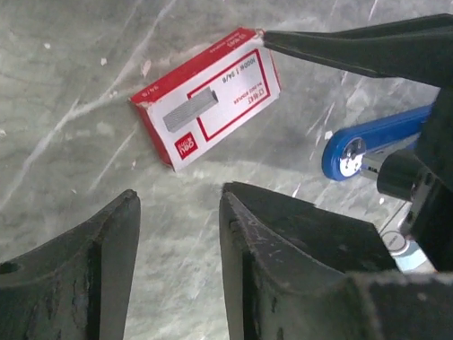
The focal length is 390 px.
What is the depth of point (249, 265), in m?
0.08
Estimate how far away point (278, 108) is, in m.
0.23
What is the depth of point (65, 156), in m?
0.16
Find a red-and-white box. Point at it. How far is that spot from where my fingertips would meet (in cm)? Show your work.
Where the fingertips would meet: pixel (177, 197), depth: about 14.9 cm
Red-and-white box: pixel (219, 89), depth: about 17.8 cm
Ahead = object depth - fingertip depth = 17.8 - 14.9 = 2.9 cm
Right of the fingertips: about 1.8 cm
Down from the fingertips: about -4.6 cm
Straight-line distance = sqrt(ahead^2 + right^2 + down^2) = sqrt(2.9^2 + 1.8^2 + (-4.6)^2) = 5.7 cm
